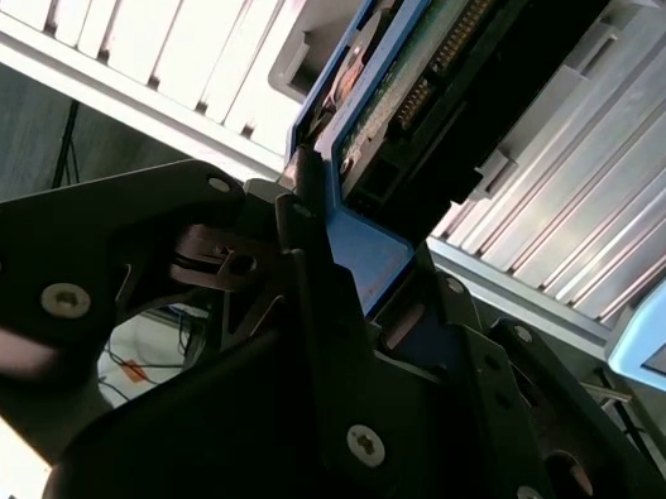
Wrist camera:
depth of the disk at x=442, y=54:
4 in
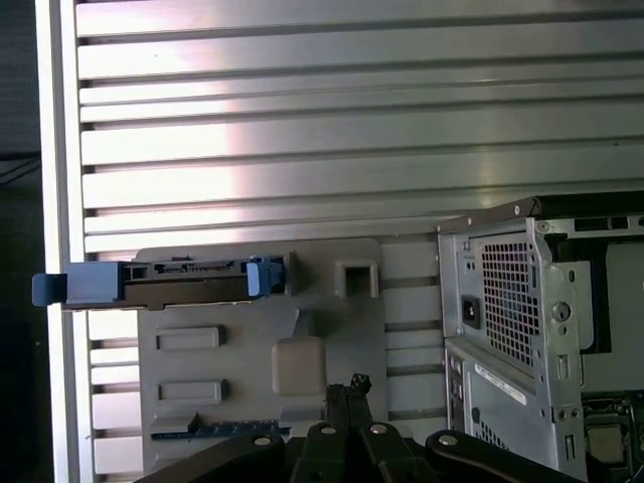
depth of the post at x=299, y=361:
8 in
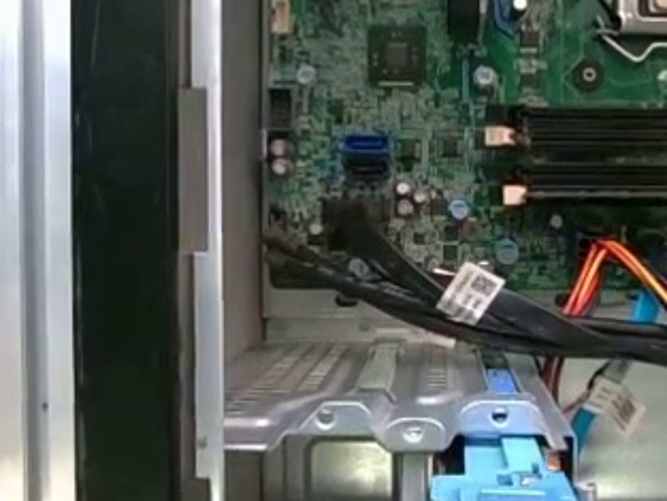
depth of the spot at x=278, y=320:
13 in
